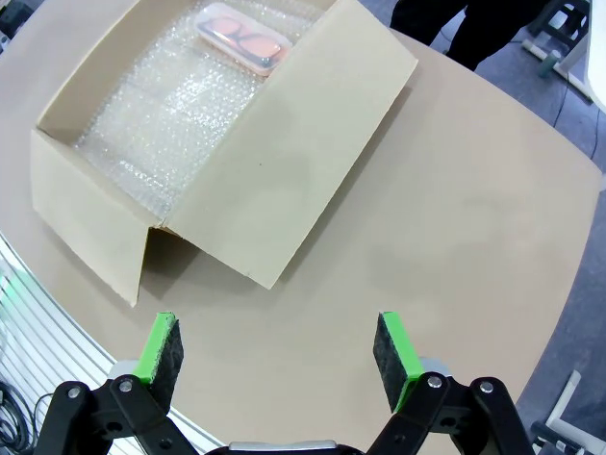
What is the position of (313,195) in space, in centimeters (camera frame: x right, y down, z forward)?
(1.1, -3.3, 36.3)

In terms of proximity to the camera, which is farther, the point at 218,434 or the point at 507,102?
the point at 507,102

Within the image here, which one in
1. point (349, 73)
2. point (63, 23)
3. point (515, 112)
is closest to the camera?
point (349, 73)

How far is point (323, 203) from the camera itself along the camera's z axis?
36.9cm

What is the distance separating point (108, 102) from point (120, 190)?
16.9cm

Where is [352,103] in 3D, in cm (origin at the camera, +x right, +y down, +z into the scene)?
(5.5, -13.8, 36.7)

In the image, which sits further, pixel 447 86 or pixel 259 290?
pixel 447 86

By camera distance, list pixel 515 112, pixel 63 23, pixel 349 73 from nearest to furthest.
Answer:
pixel 349 73 < pixel 515 112 < pixel 63 23

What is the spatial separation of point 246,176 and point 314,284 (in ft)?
0.471

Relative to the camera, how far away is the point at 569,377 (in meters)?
1.094

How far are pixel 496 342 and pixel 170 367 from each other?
39.1 cm

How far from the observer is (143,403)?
7.6 cm

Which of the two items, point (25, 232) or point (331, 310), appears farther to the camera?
point (25, 232)

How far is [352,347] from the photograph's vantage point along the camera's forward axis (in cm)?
37.5

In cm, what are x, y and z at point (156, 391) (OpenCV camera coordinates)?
(-4.4, 4.9, 9.0)

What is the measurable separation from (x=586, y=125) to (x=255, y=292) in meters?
1.882

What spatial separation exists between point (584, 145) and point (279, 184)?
1.760 m

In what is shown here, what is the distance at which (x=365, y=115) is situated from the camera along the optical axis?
37.5 cm

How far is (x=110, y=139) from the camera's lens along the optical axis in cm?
42.6

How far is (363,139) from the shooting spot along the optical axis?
0.377 m

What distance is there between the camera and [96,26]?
1.631 feet

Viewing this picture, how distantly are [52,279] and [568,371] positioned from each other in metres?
1.783

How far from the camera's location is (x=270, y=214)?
35.0 centimetres
